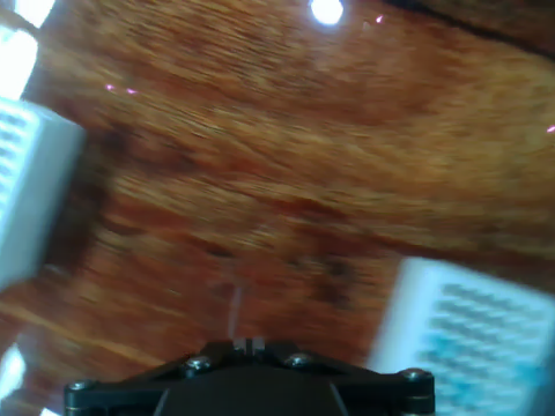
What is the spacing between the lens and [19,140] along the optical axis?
1.029 feet

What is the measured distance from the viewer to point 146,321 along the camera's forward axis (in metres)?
0.37

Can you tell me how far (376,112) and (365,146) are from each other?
0.080ft

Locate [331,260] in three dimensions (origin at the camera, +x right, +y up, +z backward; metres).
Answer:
(0.038, -0.037, -0.368)

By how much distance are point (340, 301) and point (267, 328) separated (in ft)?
0.18

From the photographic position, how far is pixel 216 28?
0.36 m

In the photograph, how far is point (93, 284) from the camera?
36.9 centimetres

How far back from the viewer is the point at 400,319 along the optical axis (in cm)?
35.0

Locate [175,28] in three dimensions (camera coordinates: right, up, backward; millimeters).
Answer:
(-72, 126, -365)

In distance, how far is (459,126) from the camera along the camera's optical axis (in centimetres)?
36.6

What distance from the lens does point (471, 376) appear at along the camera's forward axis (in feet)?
1.06

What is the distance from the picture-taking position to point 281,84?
366 millimetres

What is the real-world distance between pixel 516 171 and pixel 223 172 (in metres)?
0.20

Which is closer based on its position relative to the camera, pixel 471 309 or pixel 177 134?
pixel 471 309

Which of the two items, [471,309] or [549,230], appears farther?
[549,230]

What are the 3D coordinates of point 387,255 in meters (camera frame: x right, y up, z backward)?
(0.077, -0.033, -0.368)

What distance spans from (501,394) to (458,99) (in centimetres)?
19.2

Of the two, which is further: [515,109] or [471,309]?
[515,109]

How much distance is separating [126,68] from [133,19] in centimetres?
3.5

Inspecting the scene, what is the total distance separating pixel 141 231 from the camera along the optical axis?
0.37 m

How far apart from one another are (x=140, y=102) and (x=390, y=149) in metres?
0.18
